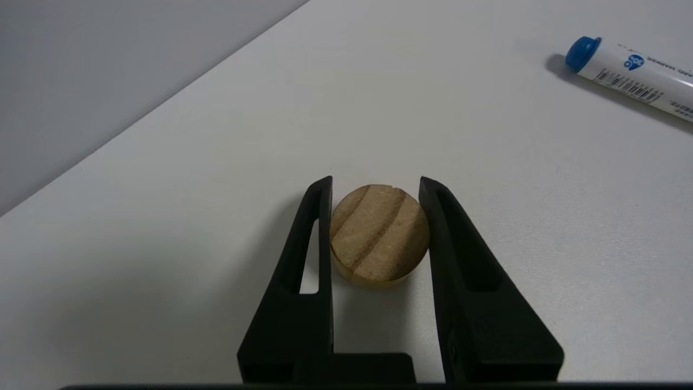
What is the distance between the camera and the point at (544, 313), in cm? Roughly 12.8 centimeters
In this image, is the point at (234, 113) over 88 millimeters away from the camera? Yep
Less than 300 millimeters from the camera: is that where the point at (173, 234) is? Yep
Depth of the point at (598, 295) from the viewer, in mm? Roughly 130 millimeters
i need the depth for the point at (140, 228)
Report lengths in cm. Roughly 13.9 centimeters
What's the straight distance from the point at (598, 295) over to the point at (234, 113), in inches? Roughly 6.5 inches
